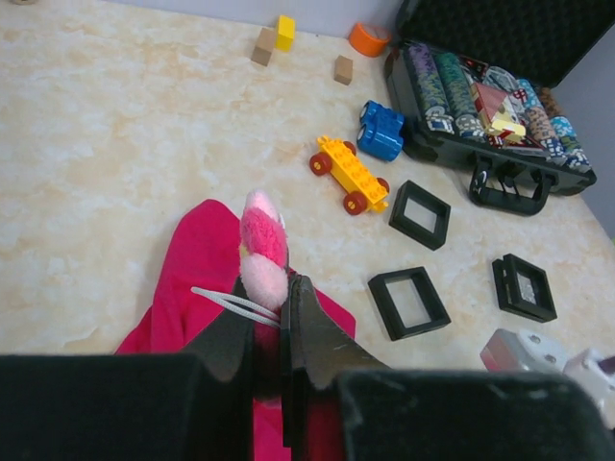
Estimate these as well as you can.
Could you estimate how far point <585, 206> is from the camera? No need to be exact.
Estimated at 73 cm.
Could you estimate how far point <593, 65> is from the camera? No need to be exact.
That's 76 cm.
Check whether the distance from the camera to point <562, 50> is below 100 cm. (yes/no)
Yes.
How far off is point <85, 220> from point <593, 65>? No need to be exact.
Just about 85 cm.
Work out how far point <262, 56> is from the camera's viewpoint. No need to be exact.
The depth is 58 cm.
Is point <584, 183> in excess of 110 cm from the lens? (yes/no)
No.
